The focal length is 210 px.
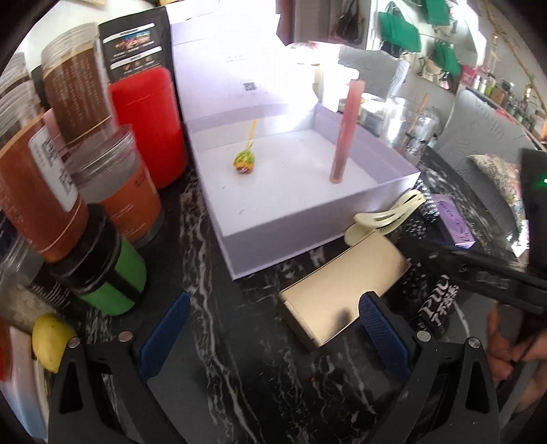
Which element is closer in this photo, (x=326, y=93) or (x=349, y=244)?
(x=349, y=244)

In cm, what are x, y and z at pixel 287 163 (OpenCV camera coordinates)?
(2.0, -9.3, 27.6)

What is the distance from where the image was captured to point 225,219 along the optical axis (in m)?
0.213

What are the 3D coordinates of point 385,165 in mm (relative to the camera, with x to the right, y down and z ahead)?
(146, -85, 235)

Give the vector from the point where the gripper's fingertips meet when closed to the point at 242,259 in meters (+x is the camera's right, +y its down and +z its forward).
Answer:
(-0.023, -0.013, 0.030)

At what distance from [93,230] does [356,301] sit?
18.9 cm

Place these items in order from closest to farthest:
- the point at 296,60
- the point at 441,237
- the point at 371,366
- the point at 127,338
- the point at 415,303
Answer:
1. the point at 127,338
2. the point at 371,366
3. the point at 415,303
4. the point at 441,237
5. the point at 296,60

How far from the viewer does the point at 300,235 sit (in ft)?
0.556

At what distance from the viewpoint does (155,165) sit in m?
0.214

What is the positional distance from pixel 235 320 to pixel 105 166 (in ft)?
0.537

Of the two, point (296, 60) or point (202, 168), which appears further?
point (296, 60)

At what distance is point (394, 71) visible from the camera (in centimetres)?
42.0

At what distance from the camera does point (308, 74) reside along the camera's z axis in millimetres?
330

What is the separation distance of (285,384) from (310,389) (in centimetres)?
2.0

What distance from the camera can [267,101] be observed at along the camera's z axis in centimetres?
28.4

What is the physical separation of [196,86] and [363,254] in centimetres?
33.0

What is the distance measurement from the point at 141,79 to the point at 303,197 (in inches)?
9.10

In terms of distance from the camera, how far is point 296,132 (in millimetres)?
338

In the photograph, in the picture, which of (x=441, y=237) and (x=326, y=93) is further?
(x=326, y=93)

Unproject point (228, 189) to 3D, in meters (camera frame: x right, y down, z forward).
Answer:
(-0.052, -0.050, 0.242)

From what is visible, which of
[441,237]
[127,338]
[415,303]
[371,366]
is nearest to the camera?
[127,338]

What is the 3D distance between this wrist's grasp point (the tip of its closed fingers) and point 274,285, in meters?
0.044

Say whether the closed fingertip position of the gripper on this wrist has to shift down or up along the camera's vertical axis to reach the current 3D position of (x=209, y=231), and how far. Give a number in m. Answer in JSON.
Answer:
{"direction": "up", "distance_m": 0.035}

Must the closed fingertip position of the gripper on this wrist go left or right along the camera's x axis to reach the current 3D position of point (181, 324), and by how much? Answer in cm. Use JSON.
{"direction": "left", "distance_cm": 4.8}

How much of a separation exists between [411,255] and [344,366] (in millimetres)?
104

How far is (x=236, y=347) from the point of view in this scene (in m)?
0.140

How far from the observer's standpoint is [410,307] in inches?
6.10
